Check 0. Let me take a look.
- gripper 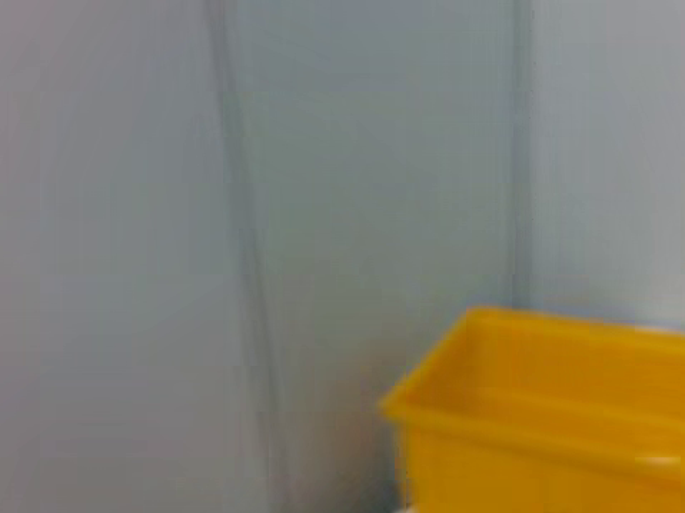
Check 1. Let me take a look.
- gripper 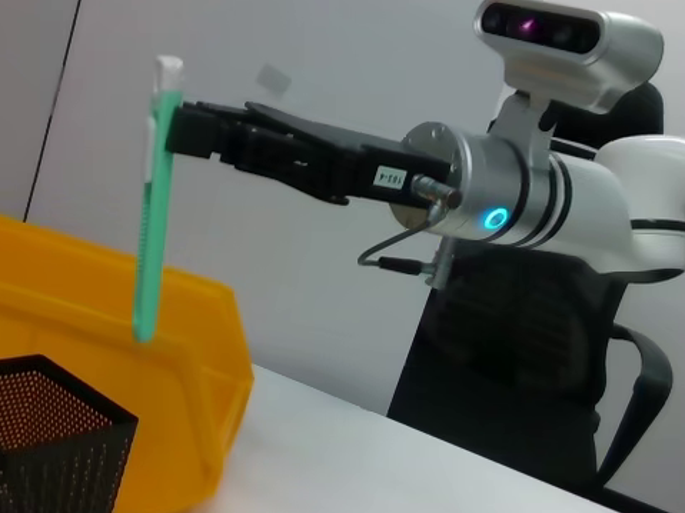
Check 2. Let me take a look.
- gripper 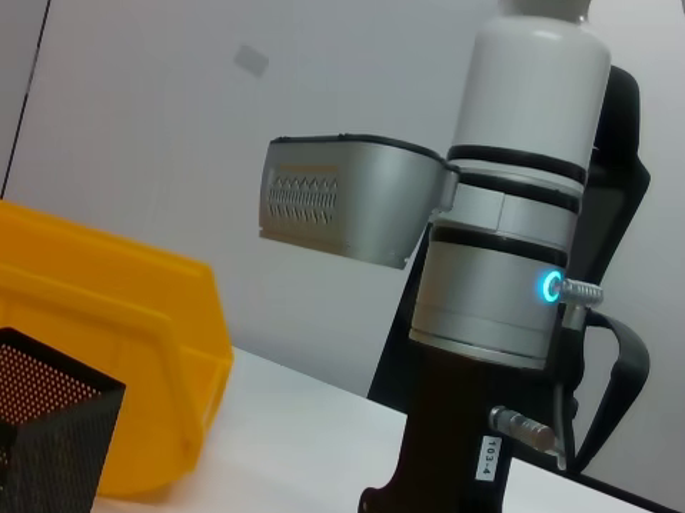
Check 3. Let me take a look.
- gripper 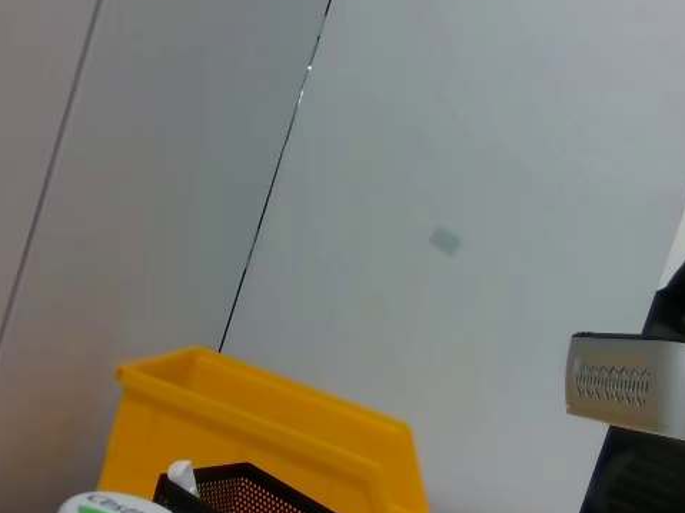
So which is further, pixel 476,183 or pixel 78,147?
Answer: pixel 476,183
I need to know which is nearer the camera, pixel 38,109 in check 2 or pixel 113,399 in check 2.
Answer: pixel 113,399 in check 2
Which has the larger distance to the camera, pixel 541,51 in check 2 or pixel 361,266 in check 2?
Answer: pixel 361,266 in check 2
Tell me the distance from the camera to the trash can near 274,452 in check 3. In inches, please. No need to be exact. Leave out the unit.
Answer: 21
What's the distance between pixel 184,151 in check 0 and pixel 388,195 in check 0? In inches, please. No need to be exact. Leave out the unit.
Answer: 8
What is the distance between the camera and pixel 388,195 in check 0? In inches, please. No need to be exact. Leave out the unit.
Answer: 25
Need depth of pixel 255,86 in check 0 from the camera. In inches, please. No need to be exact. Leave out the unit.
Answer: 20
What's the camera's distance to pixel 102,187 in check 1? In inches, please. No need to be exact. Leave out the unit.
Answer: 33
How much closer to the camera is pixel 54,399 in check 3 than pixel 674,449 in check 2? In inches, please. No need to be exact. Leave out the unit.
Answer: 81
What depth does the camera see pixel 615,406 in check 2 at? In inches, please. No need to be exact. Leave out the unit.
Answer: 67
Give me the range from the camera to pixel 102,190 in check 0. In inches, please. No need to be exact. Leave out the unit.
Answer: 17
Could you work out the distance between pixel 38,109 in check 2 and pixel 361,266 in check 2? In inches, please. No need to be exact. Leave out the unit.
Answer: 13
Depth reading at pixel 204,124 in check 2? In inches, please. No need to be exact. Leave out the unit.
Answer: 32
